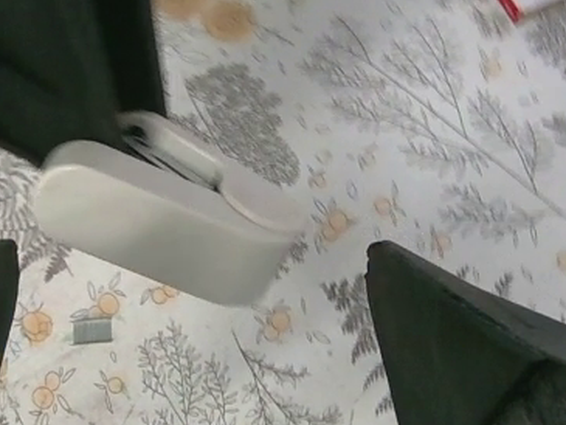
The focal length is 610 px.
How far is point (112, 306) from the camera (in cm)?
33.5
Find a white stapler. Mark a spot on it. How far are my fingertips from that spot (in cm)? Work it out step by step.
Where the fingertips would meet: pixel (191, 256), depth ≈ 14.9 cm
White stapler: pixel (169, 211), depth ≈ 14.2 cm
Forward = object depth - fingertip depth = 14.2 - 14.9 = -0.7 cm
Right of the fingertips ≈ -0.5 cm
Down from the fingertips ≈ -1.1 cm
Total distance = √(forward² + right² + down²) = √((-0.7)² + (-0.5)² + (-1.1)²) = 1.4 cm
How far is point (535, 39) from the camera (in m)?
0.323
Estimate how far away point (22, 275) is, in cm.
35.4
